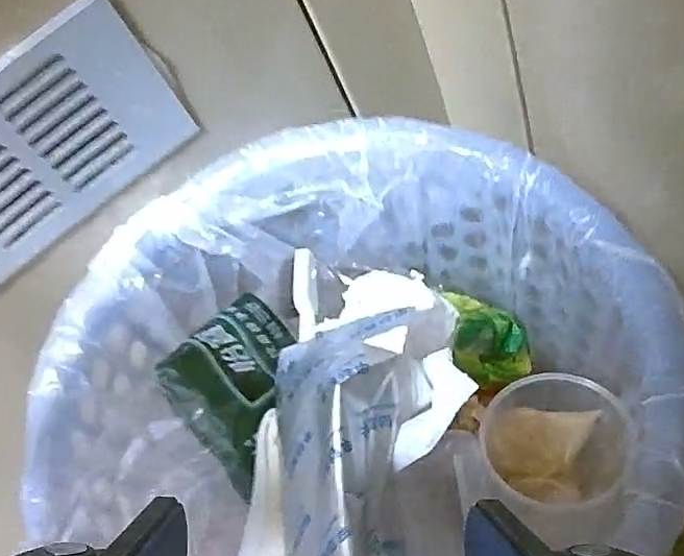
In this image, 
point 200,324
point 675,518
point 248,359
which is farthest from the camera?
point 200,324

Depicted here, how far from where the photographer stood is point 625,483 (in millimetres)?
230

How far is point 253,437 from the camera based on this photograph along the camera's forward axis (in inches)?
10.88

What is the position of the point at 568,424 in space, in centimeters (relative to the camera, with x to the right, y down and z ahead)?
(8.9, 5.6, 29.4)

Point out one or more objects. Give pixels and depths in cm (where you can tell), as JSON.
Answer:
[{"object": "clear bag", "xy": [589, 232]}, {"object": "clear cup", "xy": [556, 441]}, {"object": "green-yellow wrapper", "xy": [485, 337], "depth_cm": 32.8}, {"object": "green carton", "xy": [222, 379], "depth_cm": 28.1}]

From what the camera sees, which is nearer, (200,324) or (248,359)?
(248,359)

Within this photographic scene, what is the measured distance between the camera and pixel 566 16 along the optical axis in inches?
8.16

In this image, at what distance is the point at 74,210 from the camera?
296mm

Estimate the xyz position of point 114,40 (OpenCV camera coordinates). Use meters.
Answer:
(-0.078, -0.083, 0.255)

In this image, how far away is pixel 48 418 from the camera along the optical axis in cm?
28.6

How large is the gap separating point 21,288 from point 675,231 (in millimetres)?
250

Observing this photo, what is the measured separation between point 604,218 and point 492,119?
80 millimetres

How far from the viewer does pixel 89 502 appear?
0.923 ft

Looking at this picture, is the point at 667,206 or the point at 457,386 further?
the point at 457,386

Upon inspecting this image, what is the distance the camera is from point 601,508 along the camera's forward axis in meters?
0.23

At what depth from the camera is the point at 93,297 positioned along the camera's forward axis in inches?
11.98

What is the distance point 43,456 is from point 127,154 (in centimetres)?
12.0

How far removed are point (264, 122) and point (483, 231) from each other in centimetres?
9.9
